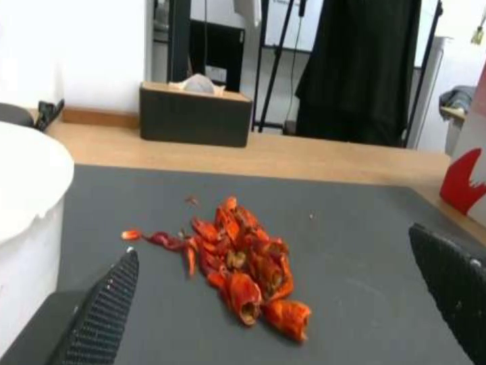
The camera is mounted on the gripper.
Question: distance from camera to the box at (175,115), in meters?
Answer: Around 0.660 m

